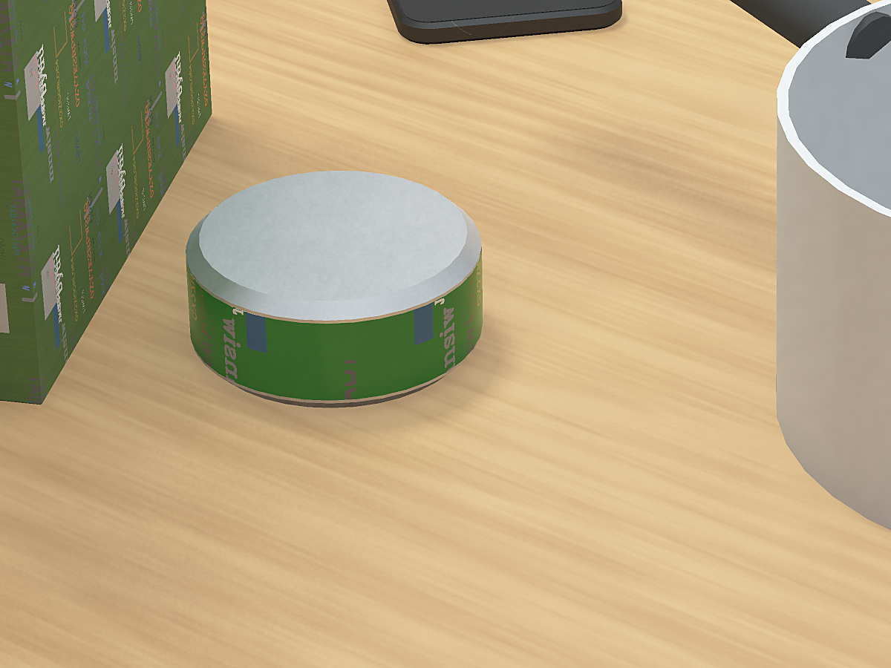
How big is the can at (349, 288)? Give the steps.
True span ~ 8.4 cm
Opposite edges: (188, 293), (482, 285)
Apparent span = sqrt((482 - 188)**2 + (293 - 285)**2) = 294 px
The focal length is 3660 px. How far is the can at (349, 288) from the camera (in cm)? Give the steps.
Depth = focal length * true span / apparent span = 3660 * 8.4 / 294 = 104.6 cm
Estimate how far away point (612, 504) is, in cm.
98.9
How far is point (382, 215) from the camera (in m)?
1.059
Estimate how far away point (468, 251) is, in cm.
104.2
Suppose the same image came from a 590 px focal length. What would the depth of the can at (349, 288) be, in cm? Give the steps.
Depth = focal length * true span / apparent span = 590 * 8.4 / 294 = 16.9 cm
